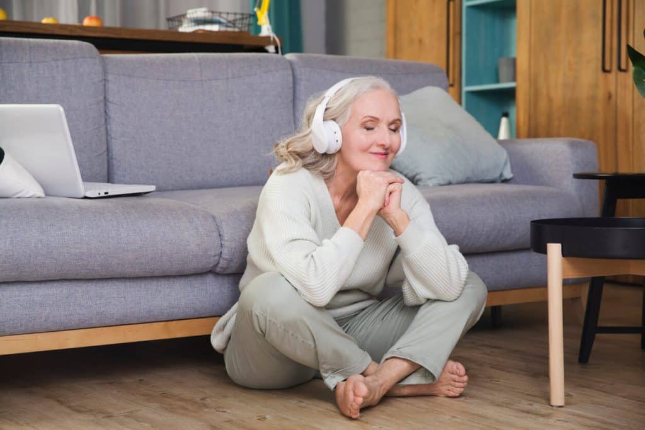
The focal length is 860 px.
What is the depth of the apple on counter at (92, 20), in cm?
396.5
